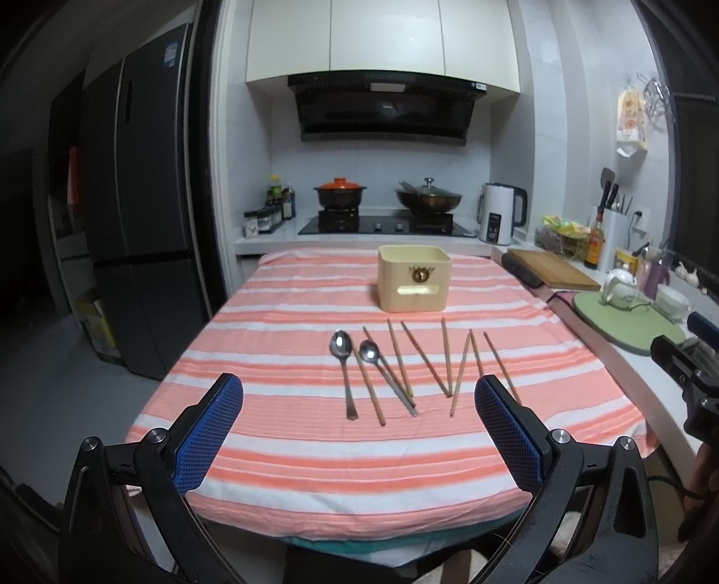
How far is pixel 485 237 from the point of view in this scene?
3.348 feet

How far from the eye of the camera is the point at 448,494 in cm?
24.3

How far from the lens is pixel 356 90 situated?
1.047 metres

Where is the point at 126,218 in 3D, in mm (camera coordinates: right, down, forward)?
(-1075, -369, 925)

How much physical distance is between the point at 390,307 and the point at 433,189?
0.812 m

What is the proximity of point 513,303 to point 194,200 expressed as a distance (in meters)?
1.129

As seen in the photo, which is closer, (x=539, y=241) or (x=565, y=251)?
(x=565, y=251)

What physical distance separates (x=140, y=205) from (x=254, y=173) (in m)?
0.573

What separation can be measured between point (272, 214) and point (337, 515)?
3.967 ft

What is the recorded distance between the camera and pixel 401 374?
45.1cm

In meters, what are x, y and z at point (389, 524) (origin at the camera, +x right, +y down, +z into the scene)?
(0.036, 0.242, 0.221)

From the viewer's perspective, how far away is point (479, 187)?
1.441 meters

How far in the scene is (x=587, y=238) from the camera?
791 mm

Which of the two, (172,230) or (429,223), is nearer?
(172,230)

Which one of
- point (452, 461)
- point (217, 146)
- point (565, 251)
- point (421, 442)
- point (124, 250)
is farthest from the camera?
point (124, 250)

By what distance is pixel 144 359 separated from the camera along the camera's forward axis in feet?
4.183

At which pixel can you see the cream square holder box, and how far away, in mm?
(414, 279), 607 mm

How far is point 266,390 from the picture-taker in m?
0.412
